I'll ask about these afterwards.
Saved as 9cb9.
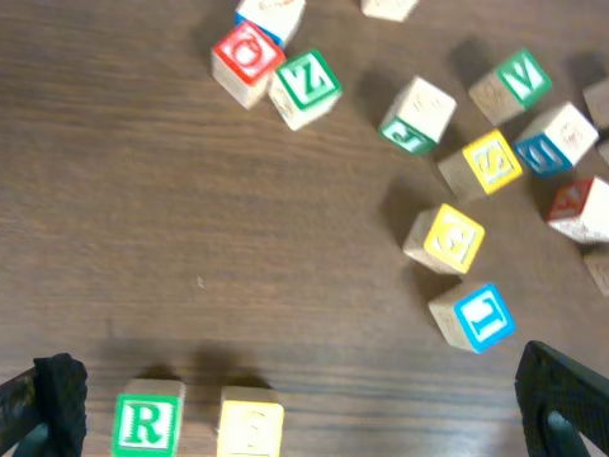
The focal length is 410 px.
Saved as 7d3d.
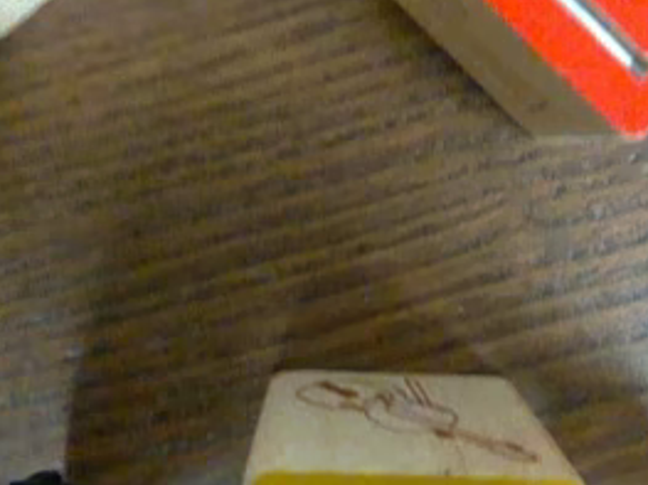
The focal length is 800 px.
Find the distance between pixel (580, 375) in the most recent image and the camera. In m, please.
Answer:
0.100 m
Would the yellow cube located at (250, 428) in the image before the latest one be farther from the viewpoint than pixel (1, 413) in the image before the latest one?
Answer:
Yes
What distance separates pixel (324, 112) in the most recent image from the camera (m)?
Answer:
0.097 m
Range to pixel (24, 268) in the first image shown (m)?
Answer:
0.224 m
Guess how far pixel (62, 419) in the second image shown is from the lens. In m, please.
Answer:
0.102 m
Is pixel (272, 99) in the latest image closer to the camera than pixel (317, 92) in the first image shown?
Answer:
Yes
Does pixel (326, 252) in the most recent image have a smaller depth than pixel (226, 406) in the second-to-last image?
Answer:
Yes
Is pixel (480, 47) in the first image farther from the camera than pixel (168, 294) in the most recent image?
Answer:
Yes
